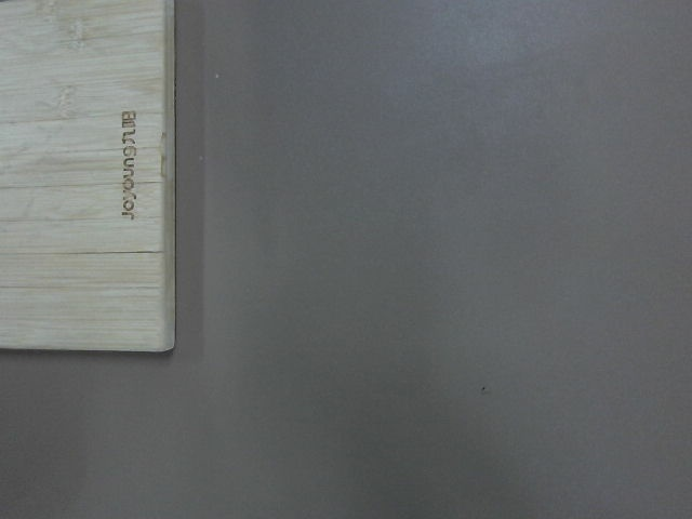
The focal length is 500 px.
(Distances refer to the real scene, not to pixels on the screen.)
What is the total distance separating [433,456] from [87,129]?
30.6cm

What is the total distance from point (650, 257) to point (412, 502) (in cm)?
20.2

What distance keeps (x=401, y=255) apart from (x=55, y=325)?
0.234m

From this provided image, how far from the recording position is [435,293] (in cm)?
30.7

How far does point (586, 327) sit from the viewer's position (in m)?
0.292

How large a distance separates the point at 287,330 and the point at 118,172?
0.151 meters

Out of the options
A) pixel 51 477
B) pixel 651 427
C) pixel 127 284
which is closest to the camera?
pixel 651 427

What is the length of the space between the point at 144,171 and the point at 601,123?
0.927 feet

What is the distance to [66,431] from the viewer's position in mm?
348

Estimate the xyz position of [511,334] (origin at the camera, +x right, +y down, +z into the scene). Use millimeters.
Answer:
(98, 46, 299)

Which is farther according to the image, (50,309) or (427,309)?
(50,309)

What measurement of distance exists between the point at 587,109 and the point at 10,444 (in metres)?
0.445

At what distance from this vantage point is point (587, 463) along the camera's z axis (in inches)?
11.41

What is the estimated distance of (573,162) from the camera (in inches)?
11.60

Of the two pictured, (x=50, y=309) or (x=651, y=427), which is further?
(x=50, y=309)

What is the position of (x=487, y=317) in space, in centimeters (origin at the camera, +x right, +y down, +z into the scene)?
(8.4, 3.6, 30.1)

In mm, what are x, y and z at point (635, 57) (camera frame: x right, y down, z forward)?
(168, -117, 290)

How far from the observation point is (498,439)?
299mm

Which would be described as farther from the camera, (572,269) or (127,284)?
(127,284)

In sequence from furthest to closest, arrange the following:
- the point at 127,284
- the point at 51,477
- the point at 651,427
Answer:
the point at 51,477 → the point at 127,284 → the point at 651,427

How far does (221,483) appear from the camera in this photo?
328mm

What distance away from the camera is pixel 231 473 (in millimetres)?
327

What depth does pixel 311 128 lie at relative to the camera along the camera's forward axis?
322 mm
